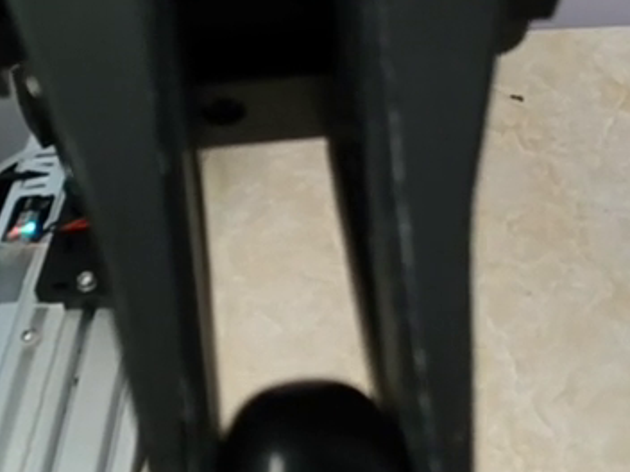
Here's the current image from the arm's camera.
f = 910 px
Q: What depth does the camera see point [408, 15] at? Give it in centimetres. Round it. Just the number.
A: 10
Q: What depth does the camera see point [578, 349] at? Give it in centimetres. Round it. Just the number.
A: 48
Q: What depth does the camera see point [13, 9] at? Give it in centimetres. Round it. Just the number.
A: 10
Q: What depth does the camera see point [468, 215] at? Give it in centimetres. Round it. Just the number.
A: 10
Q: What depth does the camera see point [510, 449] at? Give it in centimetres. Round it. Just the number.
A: 45
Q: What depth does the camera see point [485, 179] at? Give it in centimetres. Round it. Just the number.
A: 59
